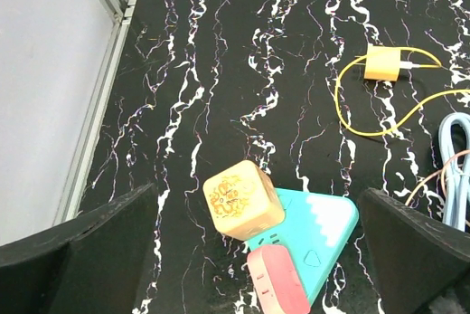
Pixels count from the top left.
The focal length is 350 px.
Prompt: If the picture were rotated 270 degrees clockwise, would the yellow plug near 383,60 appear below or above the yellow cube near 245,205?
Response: Above.

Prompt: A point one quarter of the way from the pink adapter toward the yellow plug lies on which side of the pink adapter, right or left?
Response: Right.

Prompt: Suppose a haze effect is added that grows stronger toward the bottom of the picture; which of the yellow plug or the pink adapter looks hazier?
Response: The pink adapter.

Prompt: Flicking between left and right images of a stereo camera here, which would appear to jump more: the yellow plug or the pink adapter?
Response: The pink adapter.

